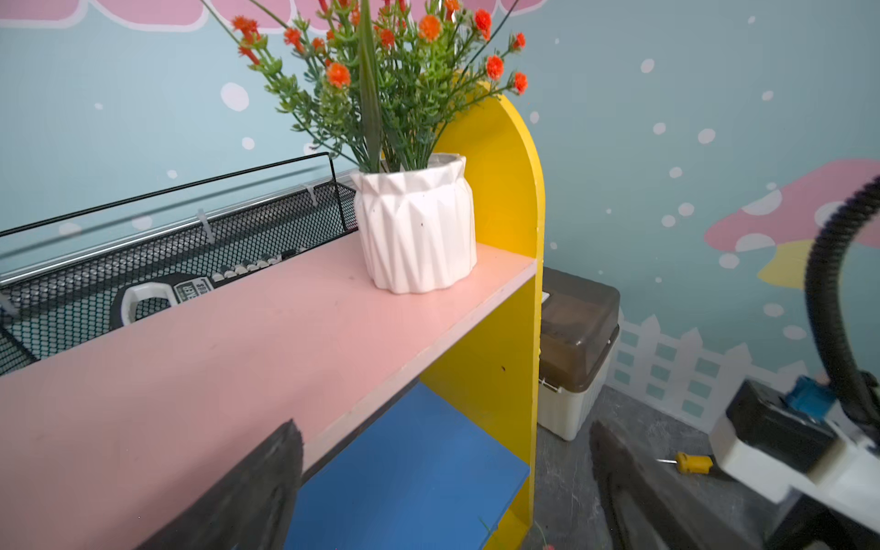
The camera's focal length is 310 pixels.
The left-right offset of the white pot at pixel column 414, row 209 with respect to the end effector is 1.9 centimetres to the left.
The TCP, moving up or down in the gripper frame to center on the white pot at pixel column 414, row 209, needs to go 3.0 centimetres up.
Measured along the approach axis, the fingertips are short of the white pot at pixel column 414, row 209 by 12.7 centimetres.
